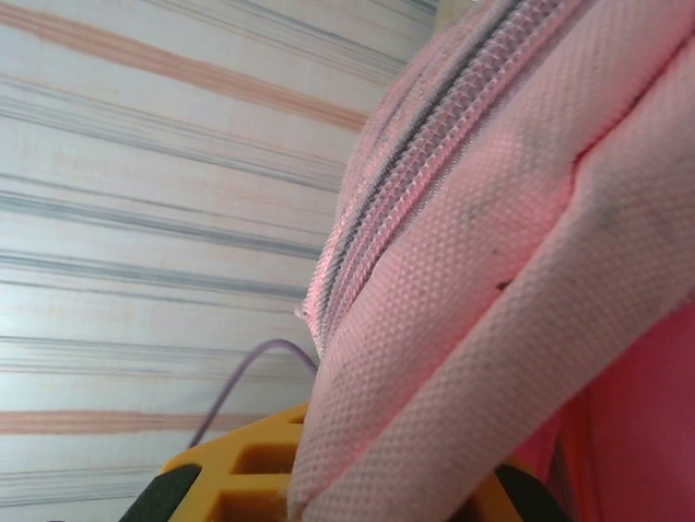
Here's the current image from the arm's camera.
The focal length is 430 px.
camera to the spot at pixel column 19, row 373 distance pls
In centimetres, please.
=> 58.2
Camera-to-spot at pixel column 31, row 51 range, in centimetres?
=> 52.8
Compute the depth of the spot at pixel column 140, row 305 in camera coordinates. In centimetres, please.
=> 62.8
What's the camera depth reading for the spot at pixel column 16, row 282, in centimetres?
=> 56.5
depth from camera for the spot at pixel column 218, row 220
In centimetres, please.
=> 65.1
